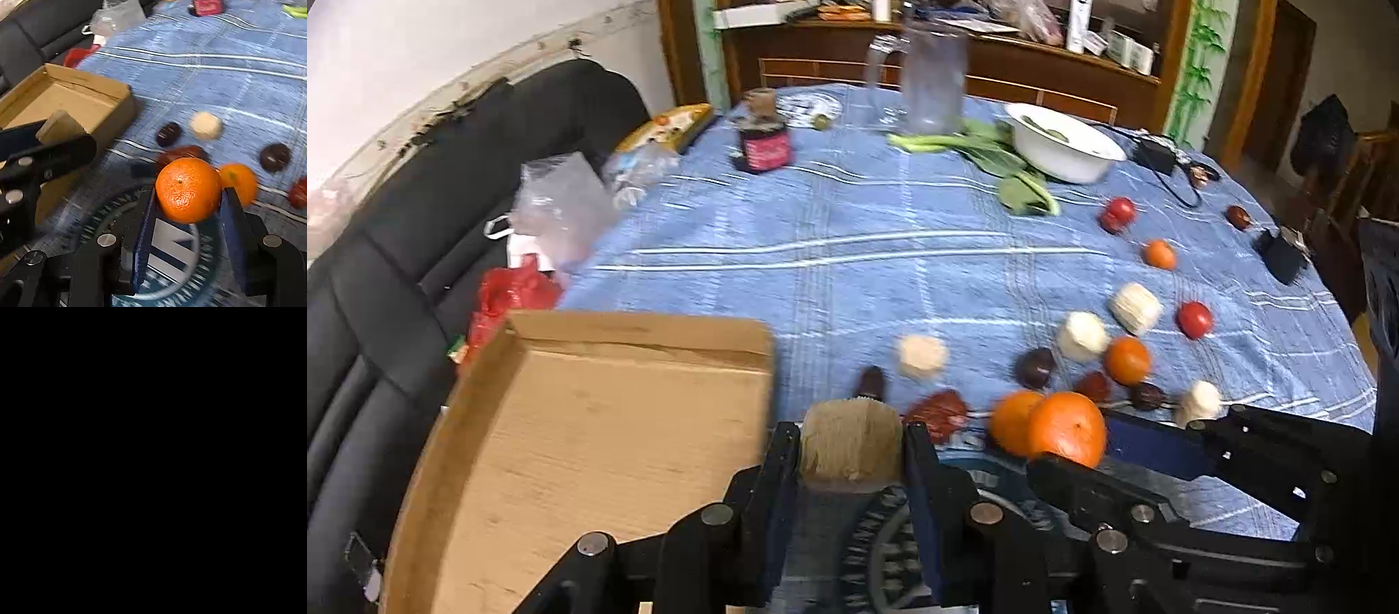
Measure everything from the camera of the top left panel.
The orange @ (189, 190) lies at roughly 4.2 in from the camera.
For the orange @ (189, 190), the width is 1.2 in.
Of the two, the box @ (61, 101) and the dark jar @ (207, 2), the farther is the dark jar.
